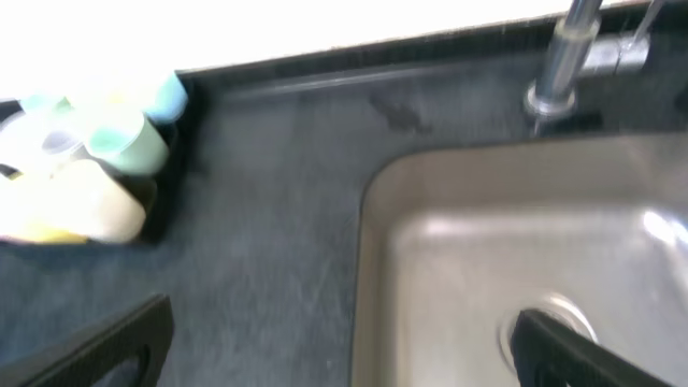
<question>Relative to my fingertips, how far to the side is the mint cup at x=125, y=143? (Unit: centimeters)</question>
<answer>25.6 centimeters left</answer>
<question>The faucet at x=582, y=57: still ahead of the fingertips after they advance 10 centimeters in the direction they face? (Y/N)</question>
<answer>Y</answer>
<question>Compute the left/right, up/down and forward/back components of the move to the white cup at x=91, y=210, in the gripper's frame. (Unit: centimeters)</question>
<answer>26.3 centimeters left, 10.7 centimeters down, 23.7 centimeters forward</answer>
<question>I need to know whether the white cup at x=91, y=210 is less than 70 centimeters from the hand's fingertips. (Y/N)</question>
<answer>Y</answer>
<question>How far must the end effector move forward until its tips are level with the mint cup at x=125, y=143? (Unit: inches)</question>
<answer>12.2 inches</answer>
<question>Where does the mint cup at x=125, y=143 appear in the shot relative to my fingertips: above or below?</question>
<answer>above</answer>
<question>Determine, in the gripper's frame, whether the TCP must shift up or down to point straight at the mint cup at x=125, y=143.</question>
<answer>down</answer>
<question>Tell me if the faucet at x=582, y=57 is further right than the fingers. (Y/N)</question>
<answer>Y</answer>
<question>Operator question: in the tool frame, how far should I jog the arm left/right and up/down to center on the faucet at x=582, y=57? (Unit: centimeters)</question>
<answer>21.9 centimeters right, 3.6 centimeters up</answer>
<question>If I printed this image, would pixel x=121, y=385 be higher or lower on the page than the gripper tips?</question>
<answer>lower</answer>
